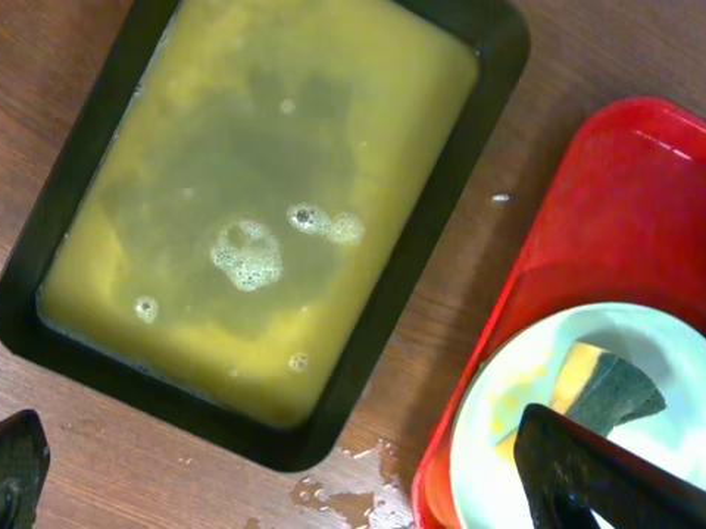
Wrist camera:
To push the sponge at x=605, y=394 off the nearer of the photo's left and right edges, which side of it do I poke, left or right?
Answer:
Left.
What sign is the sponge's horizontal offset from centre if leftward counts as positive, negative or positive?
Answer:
Negative.
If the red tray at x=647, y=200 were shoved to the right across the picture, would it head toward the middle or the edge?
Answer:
The edge.
